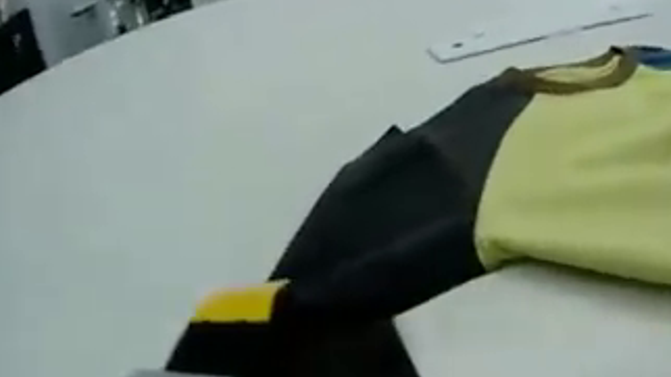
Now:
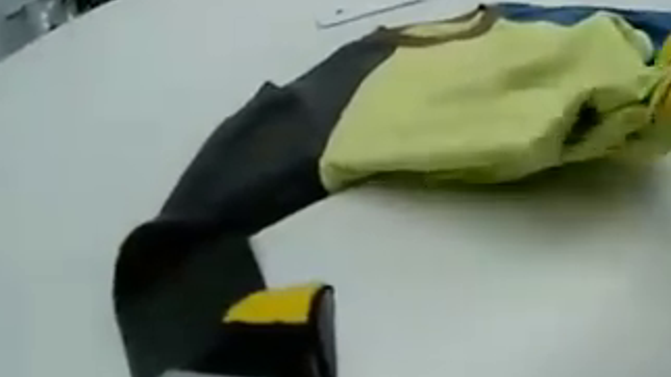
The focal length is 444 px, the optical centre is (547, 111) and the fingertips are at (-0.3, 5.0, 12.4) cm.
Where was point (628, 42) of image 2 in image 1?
out of view
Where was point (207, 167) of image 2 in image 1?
[331, 224]
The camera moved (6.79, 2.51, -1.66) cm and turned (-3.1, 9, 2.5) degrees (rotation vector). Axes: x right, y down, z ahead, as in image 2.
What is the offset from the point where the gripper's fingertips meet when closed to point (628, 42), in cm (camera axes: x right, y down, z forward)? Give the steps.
In image 1: out of view, so can't triangulate
Depth ≈ 34.9 cm
Right of the camera ≈ 6.5 cm
Down from the camera ≈ -5.6 cm
From the fingertips = (right, down, depth) - fingertips = (6.5, -5.6, 34.9) - (-0.3, 5.0, 12.4) = (6.8, -10.6, 22.5) cm
Between the fingers? no
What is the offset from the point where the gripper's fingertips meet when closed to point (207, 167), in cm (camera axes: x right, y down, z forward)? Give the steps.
In image 1: (331, 224)
Lens distortion: large, but it has little effect on this depth
With the camera's turn undone = (331, 224) rotated by (3.1, -9, -2.5) degrees = (246, 220)
Parallax in y = 220 - 167 = 53 px
Pixels from centre = 220 - 111 = 109 px
Depth = (focal length × move down - pixels from centre × move ahead) / parallax = (444 × 2.51 - 109 × (-1.66)) / 53 = (1114.44 - (-180.94)) / 53 = 1295.38 / 53 = 24.4 cm
Right of the camera ≈ -24.1 cm
Down from the camera ≈ 3.9 cm
From the fingertips = (right, down, depth) - fingertips = (-24.1, 3.9, 24.4) - (-0.3, 5.0, 12.4) = (-23.8, -1.1, 12.0) cm
Between the fingers? no
